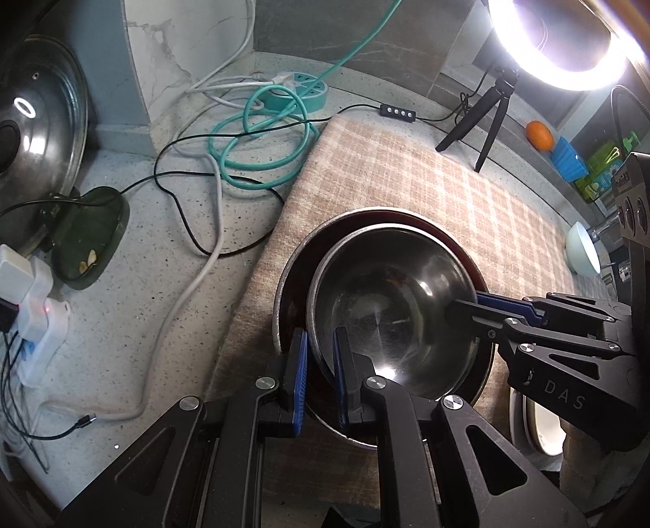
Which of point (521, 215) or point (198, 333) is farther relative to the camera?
point (521, 215)

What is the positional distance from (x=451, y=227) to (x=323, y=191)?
5.86 inches

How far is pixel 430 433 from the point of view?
6.4 cm

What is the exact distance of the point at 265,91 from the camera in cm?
30.8

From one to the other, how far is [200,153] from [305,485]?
0.369 m

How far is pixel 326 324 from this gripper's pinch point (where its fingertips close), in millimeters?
15

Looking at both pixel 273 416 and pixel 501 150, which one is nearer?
pixel 273 416

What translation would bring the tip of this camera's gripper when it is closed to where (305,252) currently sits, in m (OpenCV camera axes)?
(-0.008, -0.044, 0.002)

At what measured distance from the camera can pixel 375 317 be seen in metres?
0.159

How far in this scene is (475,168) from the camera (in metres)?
0.361

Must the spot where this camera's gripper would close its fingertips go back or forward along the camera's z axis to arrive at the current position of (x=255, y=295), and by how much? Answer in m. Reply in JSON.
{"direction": "forward", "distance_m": 0.056}

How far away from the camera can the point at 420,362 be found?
0.496 ft

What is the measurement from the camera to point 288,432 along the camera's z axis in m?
0.067

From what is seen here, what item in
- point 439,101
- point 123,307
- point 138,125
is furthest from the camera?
point 439,101

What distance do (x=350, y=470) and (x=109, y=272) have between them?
29.9 centimetres

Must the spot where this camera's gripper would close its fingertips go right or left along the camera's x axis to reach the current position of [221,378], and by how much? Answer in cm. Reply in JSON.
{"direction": "left", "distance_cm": 7.2}

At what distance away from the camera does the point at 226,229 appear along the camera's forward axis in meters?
0.239

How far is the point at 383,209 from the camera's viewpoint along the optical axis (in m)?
0.152

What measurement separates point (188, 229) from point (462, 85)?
600 millimetres

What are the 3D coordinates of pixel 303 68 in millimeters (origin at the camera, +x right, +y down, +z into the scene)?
(-33, -386, 364)

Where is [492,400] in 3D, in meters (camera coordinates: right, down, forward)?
(0.177, 0.134, 0.185)

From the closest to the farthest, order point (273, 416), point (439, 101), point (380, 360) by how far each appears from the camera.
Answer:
point (273, 416), point (380, 360), point (439, 101)

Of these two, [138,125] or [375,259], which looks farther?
[138,125]

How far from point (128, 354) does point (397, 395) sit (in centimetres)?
23.4

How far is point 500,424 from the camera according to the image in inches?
6.87

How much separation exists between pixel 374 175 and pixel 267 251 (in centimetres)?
14.7

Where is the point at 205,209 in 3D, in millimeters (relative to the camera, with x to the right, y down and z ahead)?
(-124, -65, 243)
